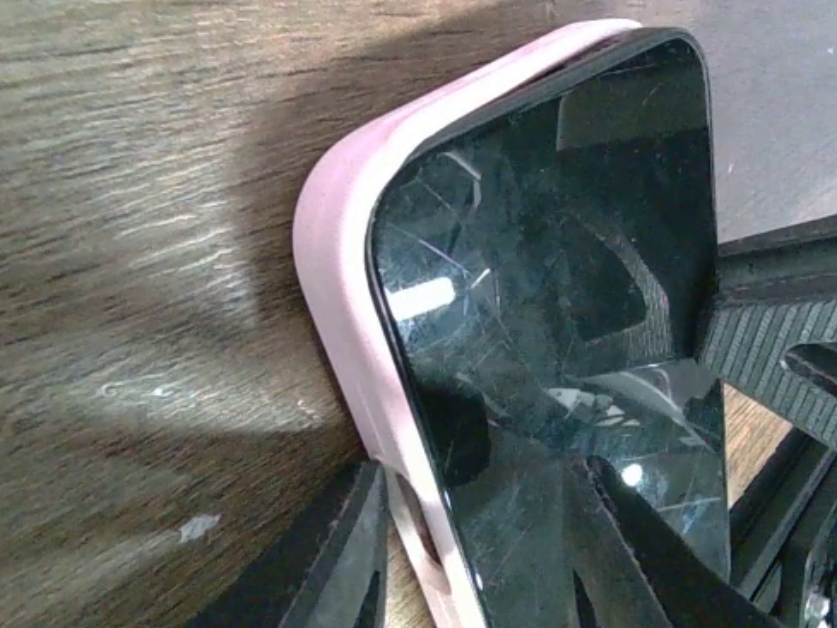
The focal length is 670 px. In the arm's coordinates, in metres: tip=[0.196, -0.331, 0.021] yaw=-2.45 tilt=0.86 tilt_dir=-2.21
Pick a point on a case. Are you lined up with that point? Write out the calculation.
Case: at (336, 223)
Spot straight below the gripper: (475, 498)
Gap right in the picture ~ -0.019 m
Gap up in the picture ~ 0.043 m
Picture right, in the arm's axes = (cos(yaw), sin(yaw)) = (cos(-2.45), sin(-2.45)) = (-0.770, -0.638)
Picture up, in the arm's axes = (-sin(yaw), cos(yaw)) = (0.638, -0.770)
Move = gap right * picture right + gap up * picture up = -0.019 * (-0.770, -0.638) + 0.043 * (0.638, -0.770) = (0.042, -0.021) m
Target = tip + move = (0.196, -0.331) + (0.042, -0.021) = (0.238, -0.352) m
Distance to move = sqrt(0.042**2 + (-0.021)**2) = 0.047 m
Lined up (within 0.02 m)? 0.047 >= 0.02, so no
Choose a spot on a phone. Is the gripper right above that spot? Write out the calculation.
Phone: at (575, 266)
Spot straight below the gripper: (475, 498)
Gap right in the picture ~ 0.018 m
Gap up in the picture ~ 0.031 m
Picture right, in the arm's axes = (cos(yaw), sin(yaw)) = (cos(-2.45), sin(-2.45)) = (-0.770, -0.638)
Picture up, in the arm's axes = (-sin(yaw), cos(yaw)) = (0.638, -0.770)
Move = gap right * picture right + gap up * picture up = 0.018 * (-0.770, -0.638) + 0.031 * (0.638, -0.770) = (0.006, -0.035) m
Target = tip + move = (0.196, -0.331) + (0.006, -0.035) = (0.202, -0.366) m
Distance to move = sqrt(0.006**2 + (-0.035)**2) = 0.036 m
Lined up (within 0.02 m)? 0.036 >= 0.02, so no
